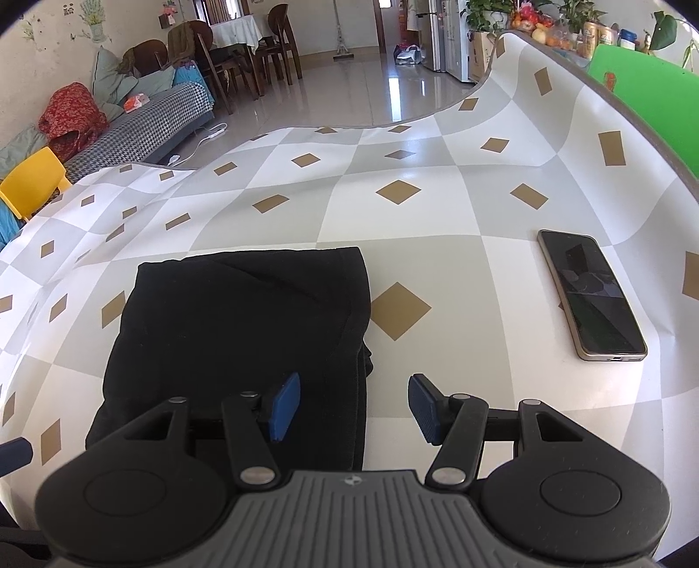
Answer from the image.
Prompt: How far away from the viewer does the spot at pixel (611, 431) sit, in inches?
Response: 6.7 in.

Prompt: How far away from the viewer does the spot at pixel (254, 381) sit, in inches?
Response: 8.5 in.

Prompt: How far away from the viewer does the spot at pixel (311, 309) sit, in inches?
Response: 10.0 in.

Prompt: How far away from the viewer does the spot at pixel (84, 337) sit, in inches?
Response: 12.4 in.

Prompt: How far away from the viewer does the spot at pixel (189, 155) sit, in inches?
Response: 58.6 in.

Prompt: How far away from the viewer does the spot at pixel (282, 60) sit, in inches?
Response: 94.0 in.

